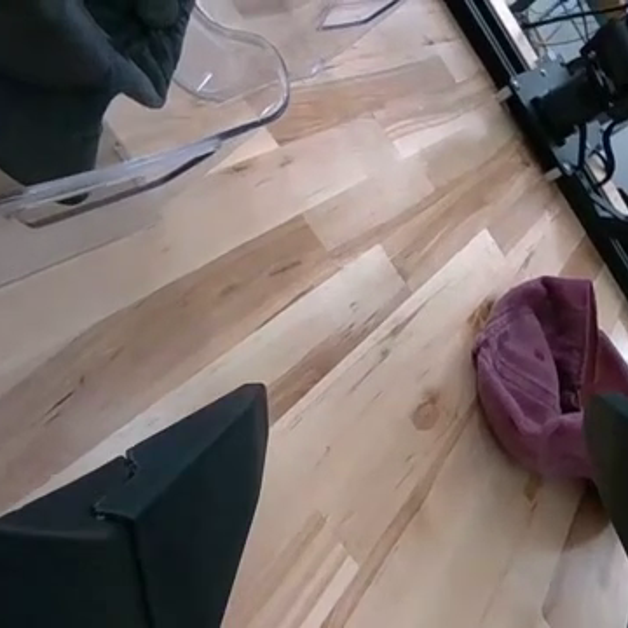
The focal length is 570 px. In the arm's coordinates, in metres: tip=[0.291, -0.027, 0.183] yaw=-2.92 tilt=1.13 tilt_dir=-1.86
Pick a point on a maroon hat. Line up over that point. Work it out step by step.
Maroon hat: pixel (550, 363)
Where the gripper would land: (81, 542)
Error right in the picture ≈ 0.311 m
Error up in the picture ≈ 0.176 m
Picture right, in the arm's axes = (cos(yaw), sin(yaw)) = (cos(-2.92), sin(-2.92)) = (-0.976, -0.220)
Picture up, in the arm's axes = (-sin(yaw), cos(yaw)) = (0.220, -0.976)
Move = error right × picture right + error up × picture up = 0.311 × (-0.976, -0.220) + 0.176 × (0.220, -0.976) = (-0.265, -0.240) m
Goal = tip + move = (0.291, -0.027) + (-0.265, -0.240) = (0.026, -0.267) m
Distance to move = √((-0.265)² + (-0.240)²) = 0.358 m
Lined up to begin with (within 0.02 m)? 0.358 ≥ 0.02, so no
